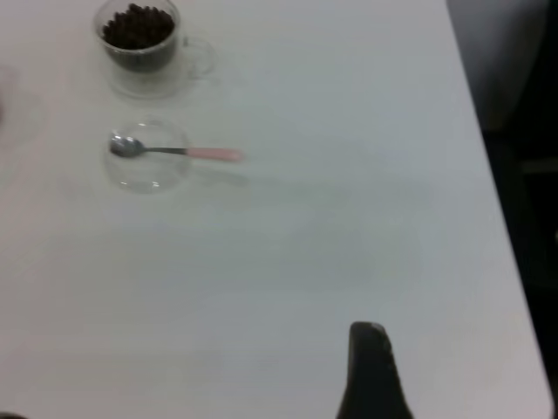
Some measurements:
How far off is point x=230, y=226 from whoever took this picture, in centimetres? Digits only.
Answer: 51.6
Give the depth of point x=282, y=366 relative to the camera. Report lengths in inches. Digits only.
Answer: 17.8
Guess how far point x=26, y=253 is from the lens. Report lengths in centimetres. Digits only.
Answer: 49.8
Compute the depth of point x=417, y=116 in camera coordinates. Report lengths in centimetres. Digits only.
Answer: 58.6
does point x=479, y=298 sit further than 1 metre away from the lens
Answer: No
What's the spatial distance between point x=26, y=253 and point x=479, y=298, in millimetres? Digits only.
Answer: 418
